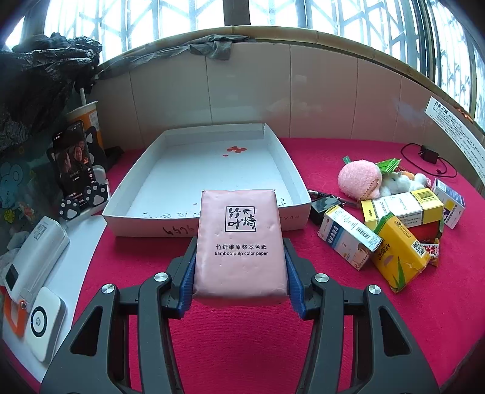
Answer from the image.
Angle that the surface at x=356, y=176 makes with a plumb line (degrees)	32°
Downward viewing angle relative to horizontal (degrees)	38°
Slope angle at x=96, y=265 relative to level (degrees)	0°
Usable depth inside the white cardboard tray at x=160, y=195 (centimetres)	3.7 centimetres
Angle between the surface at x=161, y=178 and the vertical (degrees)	90°
